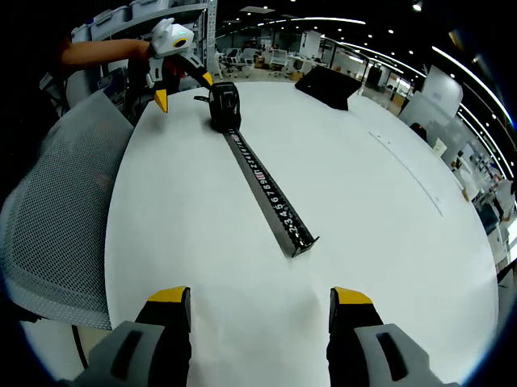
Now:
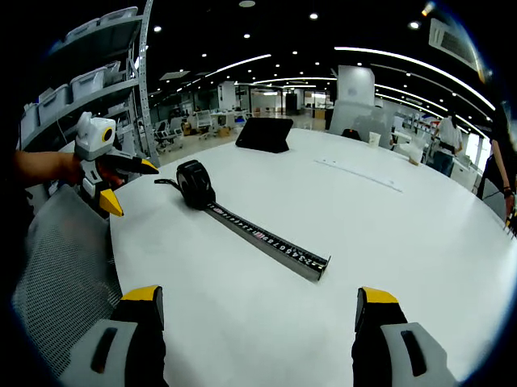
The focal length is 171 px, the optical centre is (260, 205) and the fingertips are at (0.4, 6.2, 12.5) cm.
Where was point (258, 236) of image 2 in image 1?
[257, 177]
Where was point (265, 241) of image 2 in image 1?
[261, 185]
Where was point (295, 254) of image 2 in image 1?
[284, 213]
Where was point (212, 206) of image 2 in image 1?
[232, 132]
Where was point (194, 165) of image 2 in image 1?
[226, 86]
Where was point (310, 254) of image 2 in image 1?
[299, 222]
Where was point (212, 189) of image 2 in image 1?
[239, 115]
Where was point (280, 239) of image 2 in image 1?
[278, 189]
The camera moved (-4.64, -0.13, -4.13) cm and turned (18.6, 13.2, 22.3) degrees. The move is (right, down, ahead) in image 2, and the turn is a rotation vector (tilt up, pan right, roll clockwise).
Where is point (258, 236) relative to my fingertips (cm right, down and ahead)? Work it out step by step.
Same point in image 1: (257, 177)
Lens distortion: small
Corrected for the turn = (257, 177) rotated by (-18.6, -13.2, -22.3) degrees = (217, 243)
Disparity in x = 217 - 258 = -41 px
Pixels from centre = 217 - 260 = -43 px
Depth = (focal length × move right - pixels from centre × move ahead) / disparity = (171 × (-4.64) - (-43) × (-4.13)) / (-41) = (-793.44 - 177.59) / (-41) = -971.03 / (-41) = 23.7 cm
Right of the camera = (x - centre x) × depth / focal length = (258 - 260) × 23.7 / 171 = -0.3 cm
Down from the camera = (y - centre y) × depth / focal length = (236 - 205) × 23.7 / 171 = 4.3 cm
Offset = (right, down, depth) - fingertips = (-0.3, 4.3, 23.7) - (0.4, 6.2, 12.5) = (-0.7, -1.9, 11.2) cm
Between the fingers? no
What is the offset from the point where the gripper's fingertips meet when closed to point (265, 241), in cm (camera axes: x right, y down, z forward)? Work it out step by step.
Same point in image 1: (261, 185)
Lens distortion: small
Corrected for the turn = (261, 185) rotated by (-18.6, -13.2, -22.3) degrees = (224, 249)
Disparity in x = 224 - 265 = -41 px
Pixels from centre = 224 - 260 = -36 px
Depth = (focal length × move right - pixels from centre × move ahead) / disparity = (171 × (-4.64) - (-36) × (-4.13)) / (-41) = (-793.44 - 148.68) / (-41) = -942.12 / (-41) = 23.0 cm
Right of the camera = (x - centre x) × depth / focal length = (265 - 260) × 23.0 / 171 = 0.7 cm
Down from the camera = (y - centre y) × depth / focal length = (241 - 205) × 23.0 / 171 = 4.8 cm
Offset = (right, down, depth) - fingertips = (0.7, 4.8, 23.0) - (0.4, 6.2, 12.5) = (0.3, -1.4, 10.5) cm
Between the fingers? no
